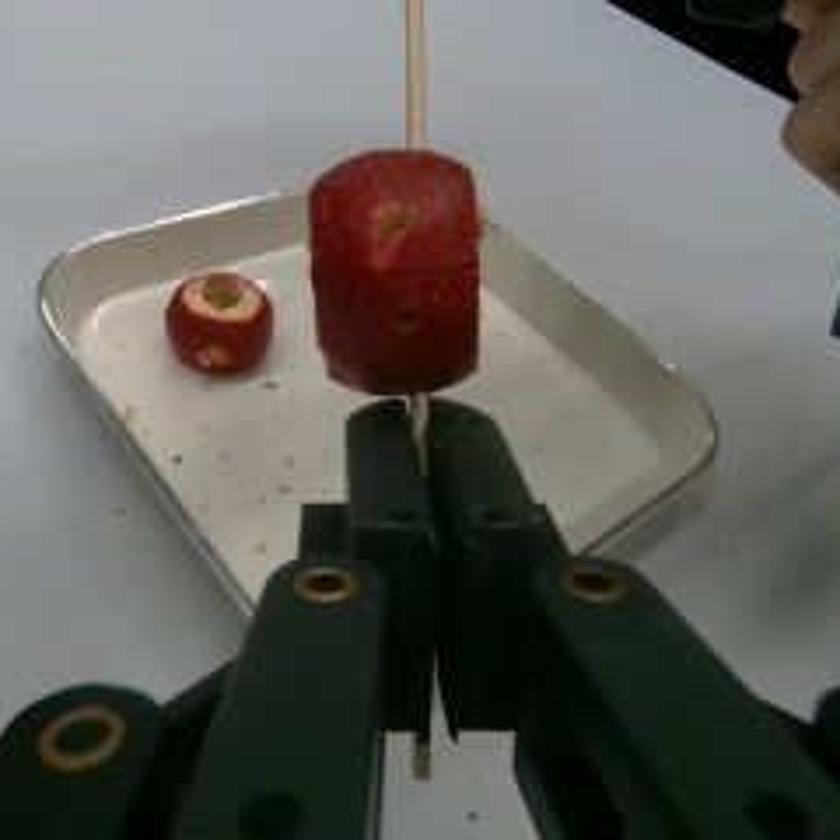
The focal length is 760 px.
For a two-finger grasp, how wide is the red cored fruit at pixel [218, 309]? Report lengths in millimeters. Return JSON. Answer: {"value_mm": 28}
Estimate the real-world distance between the red cored fruit at pixel [218, 309] and the metal tray at pixel [600, 414]. Report lengths in millimeters. Return JSON. Answer: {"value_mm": 117}
